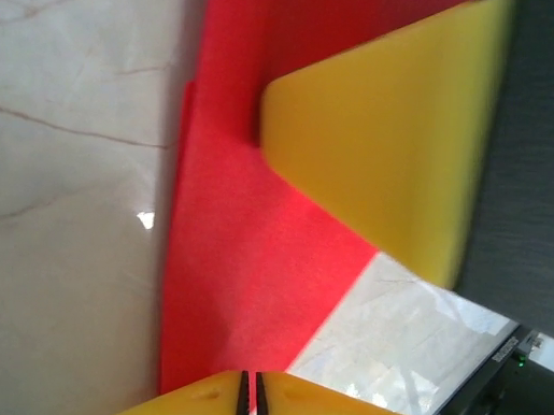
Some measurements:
Along the gripper's axis, how far is the red paper near (244,253) ahead of the jaws?
(A) 5.1 cm
(B) 1.2 cm
(C) 2.5 cm
(B)
What planar move lines the claw up with the red paper near (244,253), no forward motion?
(A) 0.2 cm left, 2.8 cm down
(B) 0.2 cm left, 2.8 cm up
(B)
